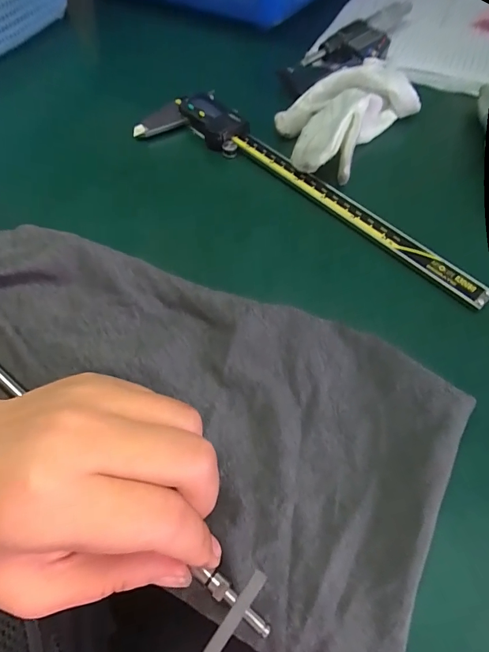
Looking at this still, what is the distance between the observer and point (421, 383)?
0.18m

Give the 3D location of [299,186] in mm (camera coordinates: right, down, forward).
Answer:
(38, -96, 260)

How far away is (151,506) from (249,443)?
6.3cm

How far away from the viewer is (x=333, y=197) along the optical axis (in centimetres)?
25.4

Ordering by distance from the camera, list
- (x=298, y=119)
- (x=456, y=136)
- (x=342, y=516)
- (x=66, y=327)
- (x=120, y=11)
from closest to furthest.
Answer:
(x=342, y=516) < (x=66, y=327) < (x=298, y=119) < (x=456, y=136) < (x=120, y=11)

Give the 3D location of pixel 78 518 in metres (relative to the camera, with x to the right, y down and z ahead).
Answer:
(-0.048, 0.056, 0.110)

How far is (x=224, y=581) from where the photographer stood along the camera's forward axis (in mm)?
144

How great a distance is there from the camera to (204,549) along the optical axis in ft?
0.45

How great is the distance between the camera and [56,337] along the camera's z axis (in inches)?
8.16

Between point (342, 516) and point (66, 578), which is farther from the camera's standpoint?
point (342, 516)

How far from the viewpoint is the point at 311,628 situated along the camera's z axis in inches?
5.48

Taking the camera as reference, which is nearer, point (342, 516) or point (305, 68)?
point (342, 516)

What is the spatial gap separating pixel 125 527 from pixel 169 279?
0.14m

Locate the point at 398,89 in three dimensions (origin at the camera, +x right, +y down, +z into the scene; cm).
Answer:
(11.5, -17.6, 28.0)

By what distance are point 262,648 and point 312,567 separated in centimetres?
3.6

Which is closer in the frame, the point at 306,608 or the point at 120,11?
the point at 306,608

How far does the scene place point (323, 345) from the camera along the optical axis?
7.53 inches

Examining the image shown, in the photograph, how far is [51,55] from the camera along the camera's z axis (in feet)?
1.43

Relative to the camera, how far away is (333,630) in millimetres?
138

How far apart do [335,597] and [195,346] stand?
124 millimetres

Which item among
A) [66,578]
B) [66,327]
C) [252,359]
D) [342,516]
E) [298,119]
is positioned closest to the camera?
[66,578]

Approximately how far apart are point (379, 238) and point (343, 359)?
90mm

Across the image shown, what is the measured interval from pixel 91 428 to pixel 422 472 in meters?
0.13
